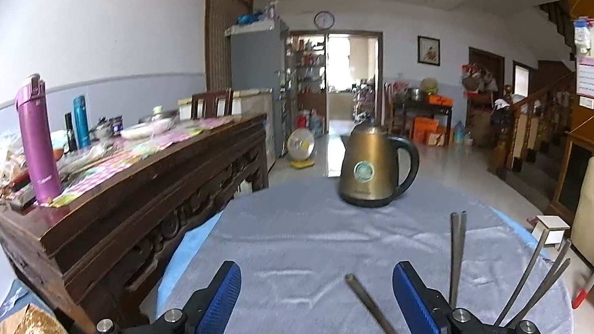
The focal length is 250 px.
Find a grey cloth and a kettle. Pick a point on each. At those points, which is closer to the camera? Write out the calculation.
Grey cloth: at (298, 237), depth ≈ 53.9 cm
Kettle: at (375, 167), depth ≈ 62.5 cm
Comparison: 53.9 < 62.5
Answer: grey cloth
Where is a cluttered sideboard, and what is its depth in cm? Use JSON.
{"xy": [122, 179], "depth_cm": 31.5}
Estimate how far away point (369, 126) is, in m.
0.625
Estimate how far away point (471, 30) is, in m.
3.475
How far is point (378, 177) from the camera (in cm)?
63.2
